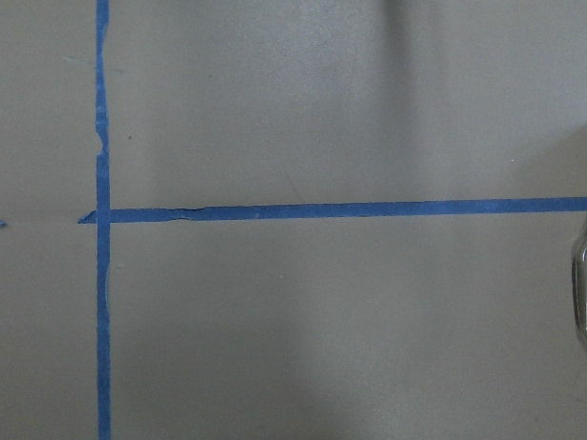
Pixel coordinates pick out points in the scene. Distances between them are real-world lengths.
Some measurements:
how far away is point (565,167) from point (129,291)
approx. 12.9 inches

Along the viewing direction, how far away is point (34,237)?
approx. 12.9 inches

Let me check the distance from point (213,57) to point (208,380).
approx. 9.3 inches

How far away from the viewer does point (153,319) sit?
approx. 12.7 inches

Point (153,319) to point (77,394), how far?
approx. 3.1 inches

